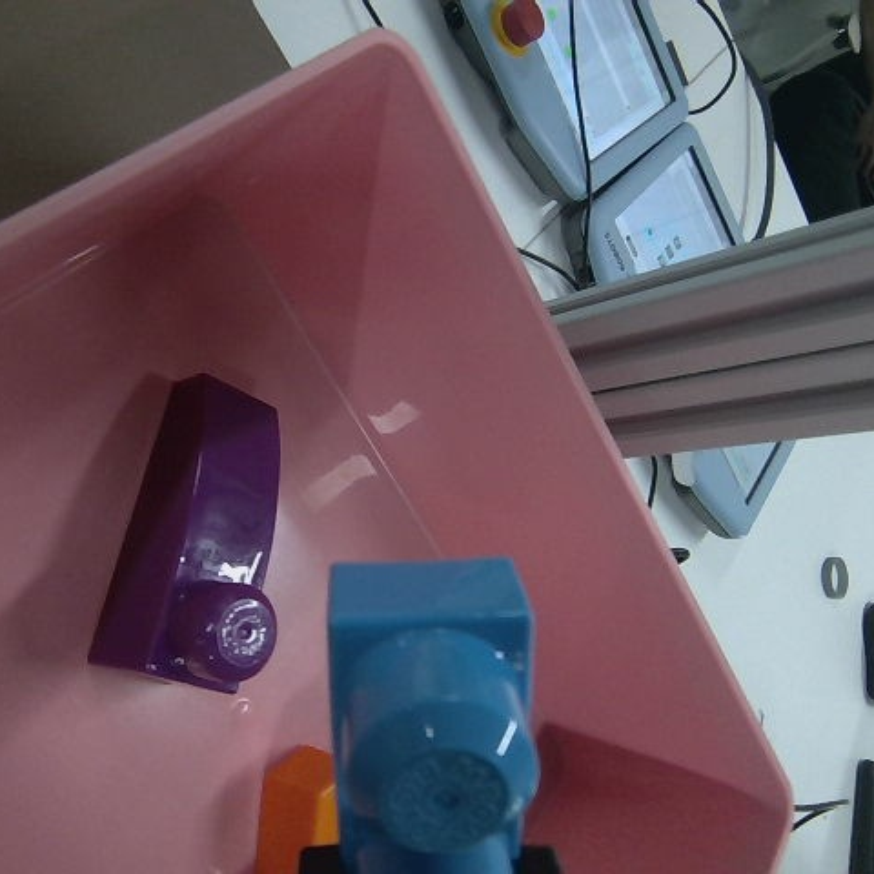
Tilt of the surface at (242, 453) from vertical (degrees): 70°
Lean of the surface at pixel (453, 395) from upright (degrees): 4°
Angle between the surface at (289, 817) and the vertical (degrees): 3°
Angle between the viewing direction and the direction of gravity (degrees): 47°
